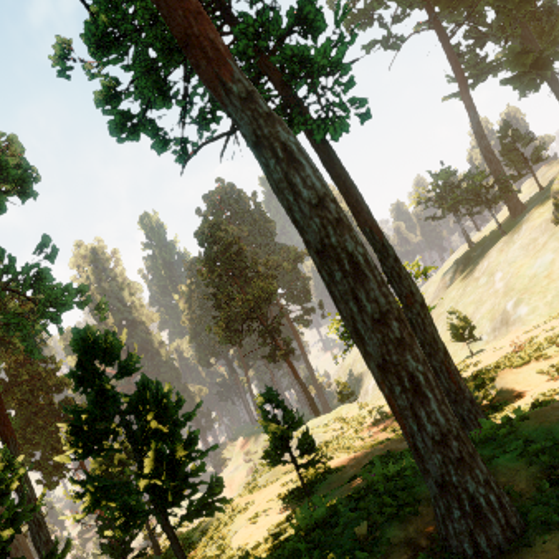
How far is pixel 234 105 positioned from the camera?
7.81 meters

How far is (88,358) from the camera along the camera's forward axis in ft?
33.0

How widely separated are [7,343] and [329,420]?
2331 centimetres

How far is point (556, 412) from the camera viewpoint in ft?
33.1

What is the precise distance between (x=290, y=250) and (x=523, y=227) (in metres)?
28.4

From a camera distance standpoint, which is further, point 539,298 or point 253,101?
point 539,298

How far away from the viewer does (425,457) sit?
293 inches

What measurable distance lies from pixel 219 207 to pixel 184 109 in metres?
62.2

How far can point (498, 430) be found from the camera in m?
10.3

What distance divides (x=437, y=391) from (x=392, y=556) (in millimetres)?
2829

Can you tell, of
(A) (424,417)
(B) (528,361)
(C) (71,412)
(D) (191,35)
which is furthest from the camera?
(B) (528,361)

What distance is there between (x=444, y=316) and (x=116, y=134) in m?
44.4

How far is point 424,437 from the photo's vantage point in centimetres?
741

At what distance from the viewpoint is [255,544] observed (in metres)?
13.2

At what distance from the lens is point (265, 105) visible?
784 cm

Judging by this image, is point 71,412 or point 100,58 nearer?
point 71,412

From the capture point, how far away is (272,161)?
7.69m

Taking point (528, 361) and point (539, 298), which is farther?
point (539, 298)

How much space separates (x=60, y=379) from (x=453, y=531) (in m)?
41.1

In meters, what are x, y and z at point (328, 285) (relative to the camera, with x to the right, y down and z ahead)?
(0.62, 0.13, 7.75)

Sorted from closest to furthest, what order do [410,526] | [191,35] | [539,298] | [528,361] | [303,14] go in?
1. [191,35]
2. [410,526]
3. [303,14]
4. [528,361]
5. [539,298]

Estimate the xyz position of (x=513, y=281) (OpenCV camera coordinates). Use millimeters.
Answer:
(17554, 649, 45538)

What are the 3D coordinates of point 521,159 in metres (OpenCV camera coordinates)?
(26.77, -12.99, 69.53)
